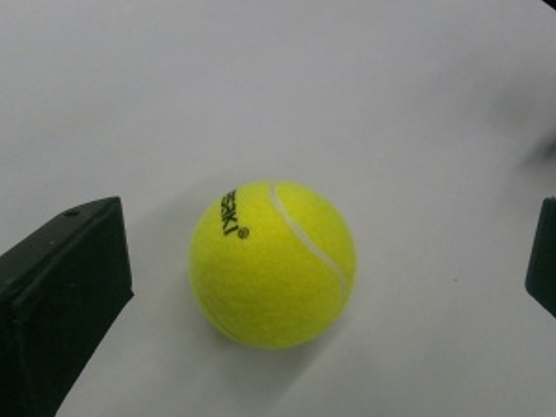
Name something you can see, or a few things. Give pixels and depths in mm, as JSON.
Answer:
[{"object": "ball", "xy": [272, 263], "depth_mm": 133}]

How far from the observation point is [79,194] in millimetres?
192

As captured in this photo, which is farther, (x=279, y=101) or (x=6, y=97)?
(x=279, y=101)

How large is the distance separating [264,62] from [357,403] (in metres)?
0.21

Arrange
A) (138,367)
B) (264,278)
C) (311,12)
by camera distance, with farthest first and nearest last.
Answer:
(311,12), (138,367), (264,278)

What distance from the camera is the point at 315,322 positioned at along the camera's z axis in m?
0.14

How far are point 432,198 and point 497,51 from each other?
18.8cm

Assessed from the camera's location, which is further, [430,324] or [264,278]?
[430,324]

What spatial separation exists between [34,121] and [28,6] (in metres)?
0.09

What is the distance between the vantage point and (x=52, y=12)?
239 mm

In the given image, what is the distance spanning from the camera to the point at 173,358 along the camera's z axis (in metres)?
0.17

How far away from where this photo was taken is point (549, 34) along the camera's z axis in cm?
38.0

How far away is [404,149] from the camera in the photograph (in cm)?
26.3

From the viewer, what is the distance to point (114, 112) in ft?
0.71

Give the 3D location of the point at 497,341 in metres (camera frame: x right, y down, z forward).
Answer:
(0.118, 0.072, 0.215)

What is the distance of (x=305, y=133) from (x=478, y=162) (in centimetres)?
12.6

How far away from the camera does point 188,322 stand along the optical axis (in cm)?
17.9

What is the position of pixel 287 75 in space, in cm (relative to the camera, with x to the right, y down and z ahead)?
(0.6, -8.8, 26.5)
